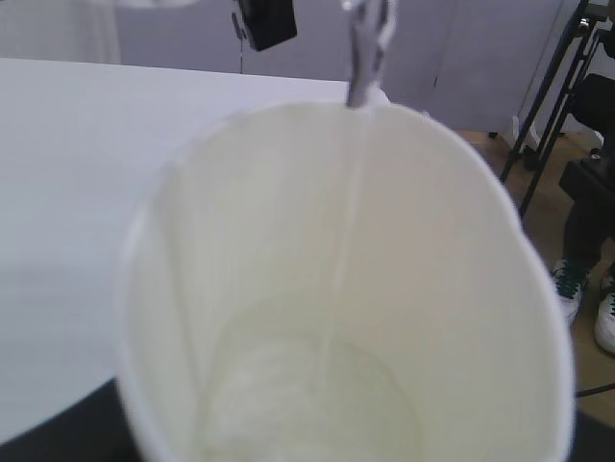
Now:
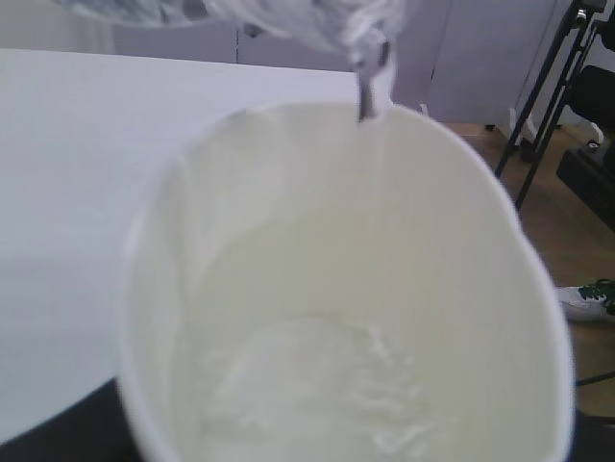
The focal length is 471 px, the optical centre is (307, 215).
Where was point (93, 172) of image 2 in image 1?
[97, 182]
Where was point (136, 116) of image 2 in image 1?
[140, 126]
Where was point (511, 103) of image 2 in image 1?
[514, 111]
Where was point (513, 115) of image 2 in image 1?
[516, 123]
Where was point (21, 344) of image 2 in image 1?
[23, 354]
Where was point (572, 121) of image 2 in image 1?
[575, 129]
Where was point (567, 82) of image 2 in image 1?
[570, 90]
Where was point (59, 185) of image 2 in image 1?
[62, 195]
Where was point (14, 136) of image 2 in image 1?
[19, 146]
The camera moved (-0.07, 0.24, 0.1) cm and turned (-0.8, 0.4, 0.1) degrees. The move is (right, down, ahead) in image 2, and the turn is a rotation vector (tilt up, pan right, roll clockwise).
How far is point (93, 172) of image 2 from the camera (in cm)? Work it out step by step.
In image 1: (97, 182)
Lens distortion: small
With the camera's turn undone = (97, 182) rotated by (0.8, -0.4, -0.1) degrees = (93, 176)
Shift in y = 176 - 172 = 4 px, too small to triangulate
Depth ≈ 32.7 cm
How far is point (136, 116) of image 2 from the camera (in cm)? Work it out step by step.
In image 1: (140, 126)
Lens distortion: small
With the camera's turn undone = (140, 126) rotated by (0.8, -0.4, -0.1) degrees = (136, 119)
Shift in y = 119 - 116 = 3 px, too small to triangulate
Depth ≈ 39.9 cm
